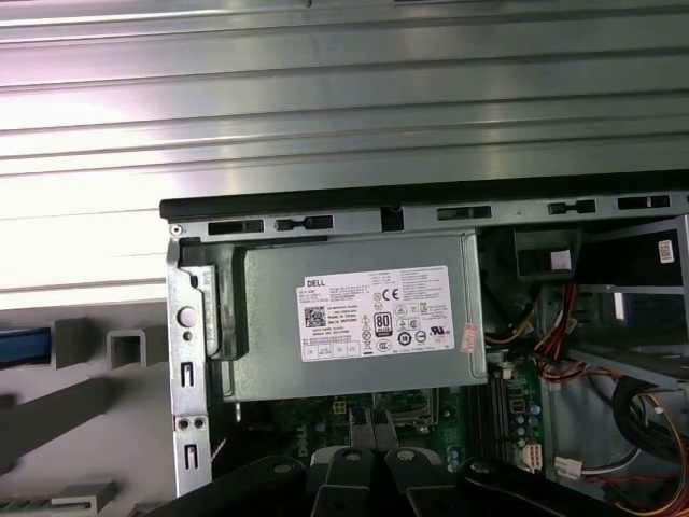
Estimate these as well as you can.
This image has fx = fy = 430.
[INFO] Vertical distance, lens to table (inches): 14.7
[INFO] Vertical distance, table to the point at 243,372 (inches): 6.2
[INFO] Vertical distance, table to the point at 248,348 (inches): 6.2
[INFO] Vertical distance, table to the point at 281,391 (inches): 6.1
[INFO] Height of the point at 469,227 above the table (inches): 6.4
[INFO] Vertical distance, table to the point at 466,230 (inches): 6.3
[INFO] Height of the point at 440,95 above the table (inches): 0.0
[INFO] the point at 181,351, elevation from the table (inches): 6.7
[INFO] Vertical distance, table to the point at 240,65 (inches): 0.0
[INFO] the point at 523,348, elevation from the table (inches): 1.2
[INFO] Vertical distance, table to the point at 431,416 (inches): 0.9
